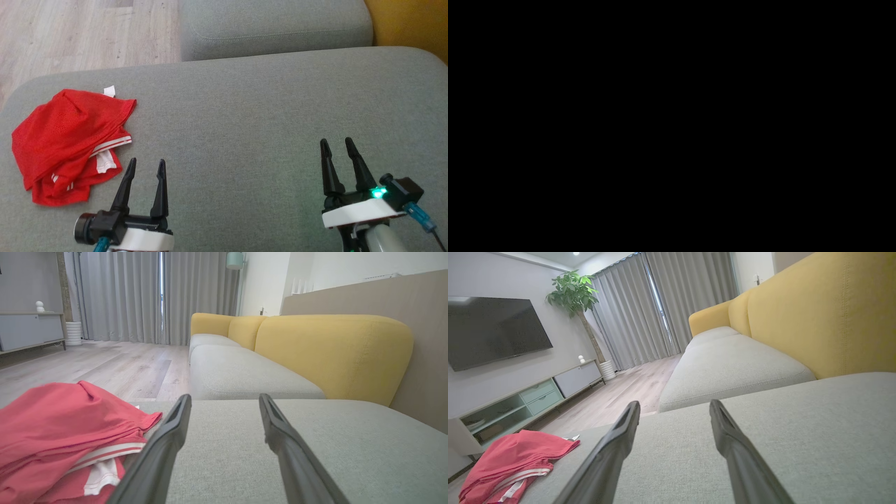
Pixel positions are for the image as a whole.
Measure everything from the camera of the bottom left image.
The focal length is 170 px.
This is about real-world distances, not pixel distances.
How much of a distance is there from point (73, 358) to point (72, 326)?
0.83 meters

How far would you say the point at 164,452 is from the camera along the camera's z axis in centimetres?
6.8

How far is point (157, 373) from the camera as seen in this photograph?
1.75 metres

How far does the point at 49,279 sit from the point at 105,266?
943 millimetres

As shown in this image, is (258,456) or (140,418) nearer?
(258,456)

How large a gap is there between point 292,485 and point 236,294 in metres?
3.91

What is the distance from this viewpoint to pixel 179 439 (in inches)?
3.20

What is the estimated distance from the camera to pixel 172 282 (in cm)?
317.9

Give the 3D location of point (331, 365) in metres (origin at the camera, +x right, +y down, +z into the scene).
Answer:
(0.497, -0.089, 0.781)

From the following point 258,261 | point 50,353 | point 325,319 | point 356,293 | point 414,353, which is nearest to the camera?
point 414,353

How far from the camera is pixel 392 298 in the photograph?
31.22 inches

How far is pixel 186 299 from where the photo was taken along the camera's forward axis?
130.87 inches

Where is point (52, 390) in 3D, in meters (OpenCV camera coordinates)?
(-0.235, 0.006, 0.225)

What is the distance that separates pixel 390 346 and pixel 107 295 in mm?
3947

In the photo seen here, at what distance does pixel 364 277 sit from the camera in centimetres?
119.7

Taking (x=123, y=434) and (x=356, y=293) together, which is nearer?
(x=123, y=434)

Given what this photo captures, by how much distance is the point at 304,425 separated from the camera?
359 millimetres
